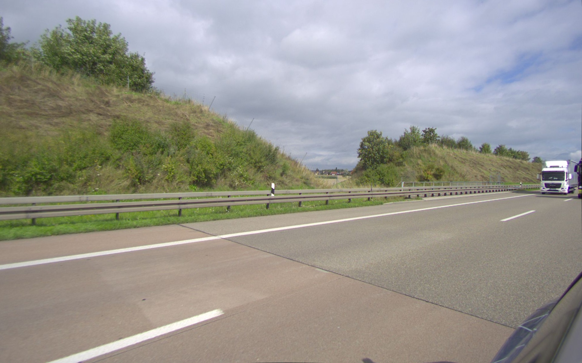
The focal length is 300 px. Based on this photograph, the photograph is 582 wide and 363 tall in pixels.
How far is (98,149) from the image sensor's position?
43.0ft

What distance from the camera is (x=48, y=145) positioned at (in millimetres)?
12390

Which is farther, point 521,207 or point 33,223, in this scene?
point 521,207

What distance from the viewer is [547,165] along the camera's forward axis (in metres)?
35.9

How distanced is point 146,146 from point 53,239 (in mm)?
8637

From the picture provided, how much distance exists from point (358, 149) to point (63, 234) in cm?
5072

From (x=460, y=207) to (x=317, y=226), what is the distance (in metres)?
10.8

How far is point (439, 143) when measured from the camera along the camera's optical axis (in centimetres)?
6514

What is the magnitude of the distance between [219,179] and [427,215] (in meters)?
10.7

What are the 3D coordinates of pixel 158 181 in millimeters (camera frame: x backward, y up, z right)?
(-14514, -153, -6182)

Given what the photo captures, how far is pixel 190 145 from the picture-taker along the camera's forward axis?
57.2 feet

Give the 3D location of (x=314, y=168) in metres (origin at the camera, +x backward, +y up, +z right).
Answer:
(-24.84, 0.77, 2.23)

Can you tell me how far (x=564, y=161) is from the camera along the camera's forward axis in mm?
34187

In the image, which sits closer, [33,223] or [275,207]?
[33,223]

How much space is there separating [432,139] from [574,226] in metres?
60.7

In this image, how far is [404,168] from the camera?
171ft

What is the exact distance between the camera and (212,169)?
1579 centimetres

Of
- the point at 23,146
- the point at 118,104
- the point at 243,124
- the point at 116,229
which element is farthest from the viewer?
the point at 243,124

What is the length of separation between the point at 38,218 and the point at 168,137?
35.2 feet

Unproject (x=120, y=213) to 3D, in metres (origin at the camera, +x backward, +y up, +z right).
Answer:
(-9.49, -1.06, -5.26)

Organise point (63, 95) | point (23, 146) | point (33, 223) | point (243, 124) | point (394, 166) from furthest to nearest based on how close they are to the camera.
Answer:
1. point (394, 166)
2. point (243, 124)
3. point (63, 95)
4. point (23, 146)
5. point (33, 223)

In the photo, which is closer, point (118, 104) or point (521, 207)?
point (521, 207)

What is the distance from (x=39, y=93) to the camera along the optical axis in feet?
55.4
